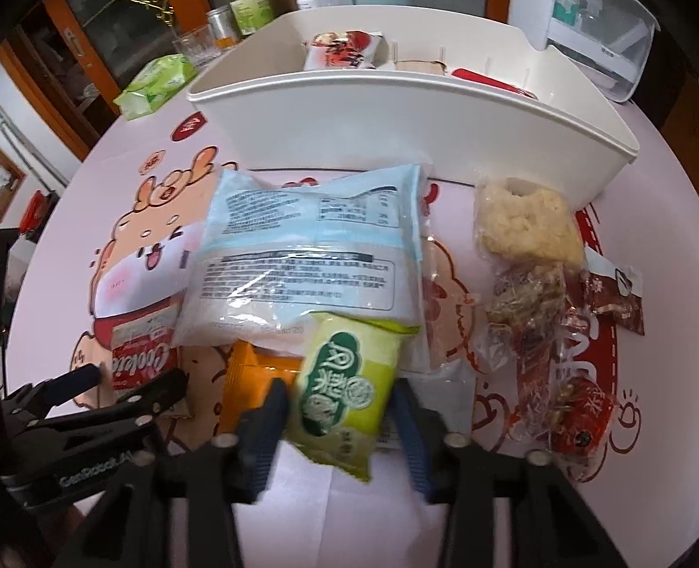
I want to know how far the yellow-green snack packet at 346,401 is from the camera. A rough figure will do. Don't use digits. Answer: eleven centimetres
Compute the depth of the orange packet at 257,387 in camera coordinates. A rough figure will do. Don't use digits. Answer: thirteen centimetres
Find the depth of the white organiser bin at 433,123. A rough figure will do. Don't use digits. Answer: fourteen centimetres
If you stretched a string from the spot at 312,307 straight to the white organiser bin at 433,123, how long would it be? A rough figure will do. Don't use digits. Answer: twelve centimetres
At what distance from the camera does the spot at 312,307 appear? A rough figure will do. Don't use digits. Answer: thirteen centimetres
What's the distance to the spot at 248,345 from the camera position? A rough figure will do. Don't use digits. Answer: fourteen centimetres
